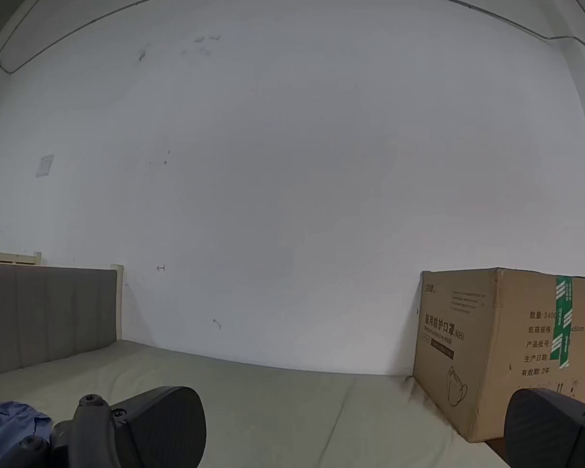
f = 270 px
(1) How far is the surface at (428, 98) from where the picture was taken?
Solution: 1258 mm
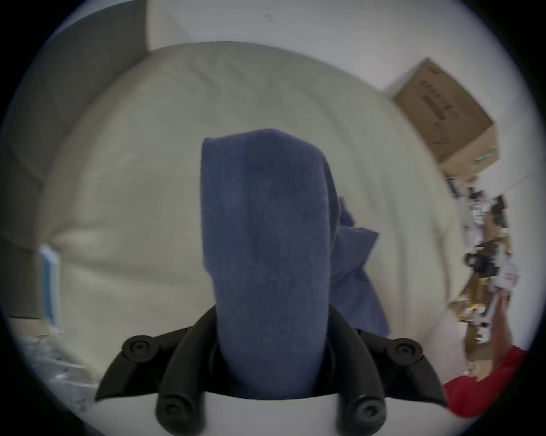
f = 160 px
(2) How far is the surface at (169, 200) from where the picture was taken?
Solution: 172 mm
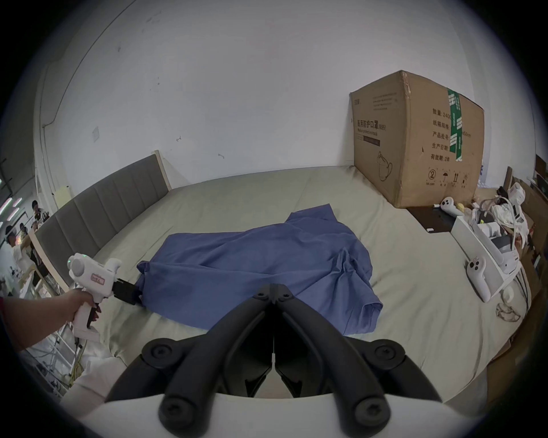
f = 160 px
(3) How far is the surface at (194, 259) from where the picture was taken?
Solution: 415 mm
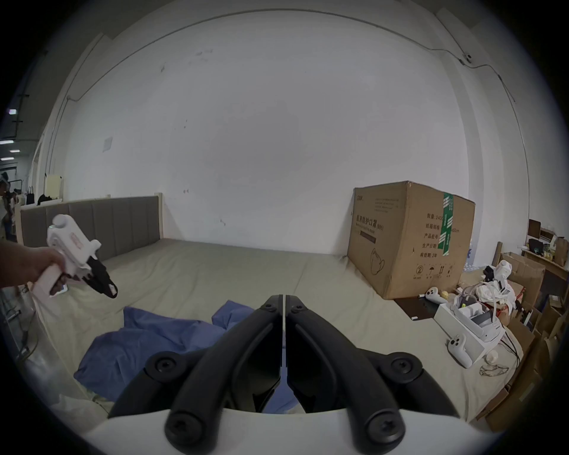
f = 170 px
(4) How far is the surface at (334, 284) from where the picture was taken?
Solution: 731 mm
